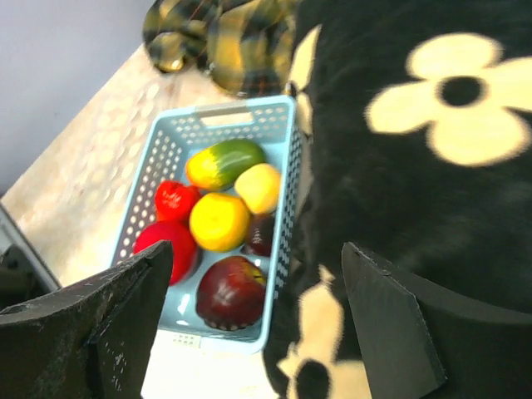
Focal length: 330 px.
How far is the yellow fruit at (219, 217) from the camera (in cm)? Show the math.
Real size ≈ 7.2 cm
Opposite edges: (210, 250), (227, 194)
Size in pixels = √((227 - 210)² + (250 - 194)²) = 59 px
Distance = focal length × real size / size in pixels = 330 × 7.2 / 59 = 40.3 cm
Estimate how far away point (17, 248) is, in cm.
56.1
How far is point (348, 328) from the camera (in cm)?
19.2
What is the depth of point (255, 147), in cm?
43.4
